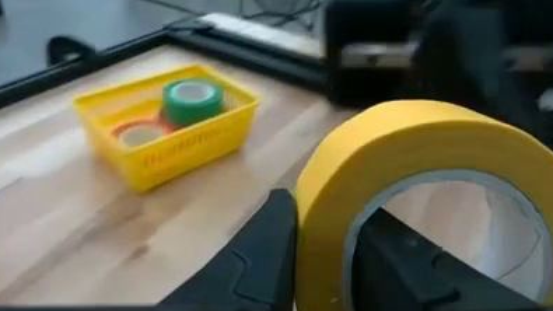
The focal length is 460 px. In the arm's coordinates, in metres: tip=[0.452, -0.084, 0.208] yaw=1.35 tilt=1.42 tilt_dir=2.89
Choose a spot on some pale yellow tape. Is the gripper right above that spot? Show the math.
Pale yellow tape: pixel (409, 137)
Going straight down, the gripper lands at: (320, 212)
Gap right in the picture ≈ 0.009 m
Gap up in the picture ≈ -0.013 m, ignoring height (the point only appears above the landing spot because of the viewpoint)
Picture right, in the arm's axes = (cos(yaw), sin(yaw)) = (cos(1.35), sin(1.35)) = (0.219, 0.976)
Picture up, in the arm's axes = (-sin(yaw), cos(yaw)) = (-0.976, 0.219)
Move = gap right · picture right + gap up · picture up = 0.009 · (0.219, 0.976) + (-0.013) · (-0.976, 0.219) = (0.015, 0.006) m
New position = tip + move = (0.452, -0.084) + (0.015, 0.006) = (0.467, -0.078) m
Length of the move = √(0.015² + 0.006²) = 0.016 m
Lined up (within 0.02 m)? 0.016 < 0.02, so yes
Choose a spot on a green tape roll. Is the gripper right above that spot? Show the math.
Green tape roll: pixel (192, 95)
Going straight down, the gripper lands at: (320, 212)
Gap right in the picture ≈ -0.076 m
Gap up in the picture ≈ 0.334 m
Picture right, in the arm's axes = (cos(yaw), sin(yaw)) = (cos(1.35), sin(1.35)) = (0.219, 0.976)
Picture up, in the arm's axes = (-sin(yaw), cos(yaw)) = (-0.976, 0.219)
Move = gap right · picture right + gap up · picture up = -0.076 · (0.219, 0.976) + 0.334 · (-0.976, 0.219) = (-0.343, -0.001) m
New position = tip + move = (0.452, -0.084) + (-0.343, -0.001) = (0.109, -0.085) m
Length of the move = √((-0.343)² + (-0.001)²) = 0.343 m
Lined up (within 0.02 m)? 0.343 ≥ 0.02, so no
